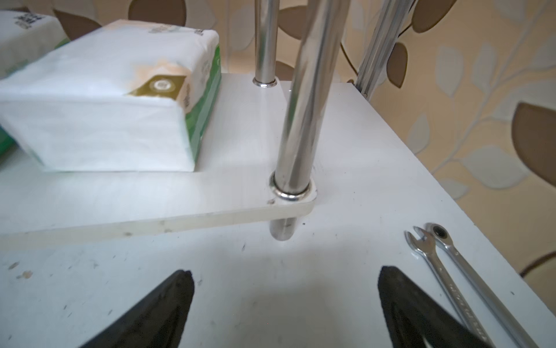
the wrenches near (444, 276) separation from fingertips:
6.9 inches
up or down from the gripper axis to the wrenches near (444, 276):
down
